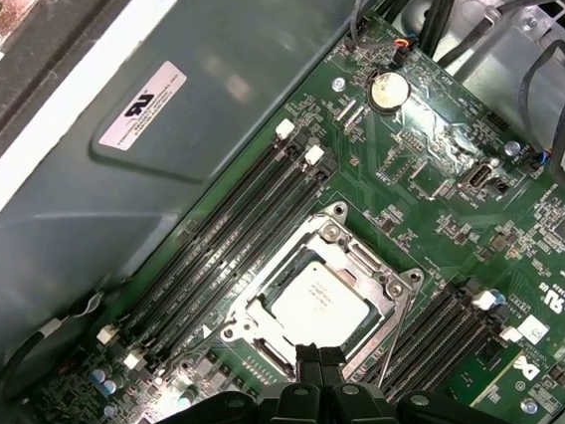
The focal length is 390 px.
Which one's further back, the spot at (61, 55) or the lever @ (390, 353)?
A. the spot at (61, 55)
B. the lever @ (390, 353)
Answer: B
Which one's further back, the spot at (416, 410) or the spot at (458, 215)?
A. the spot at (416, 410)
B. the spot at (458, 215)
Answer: B
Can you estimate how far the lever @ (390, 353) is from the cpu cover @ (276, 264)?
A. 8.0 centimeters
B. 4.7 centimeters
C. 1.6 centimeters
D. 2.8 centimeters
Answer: A
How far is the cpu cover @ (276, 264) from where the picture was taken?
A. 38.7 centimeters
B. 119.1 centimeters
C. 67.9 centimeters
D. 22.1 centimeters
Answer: D
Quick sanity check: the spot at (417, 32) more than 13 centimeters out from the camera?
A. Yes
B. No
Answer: A
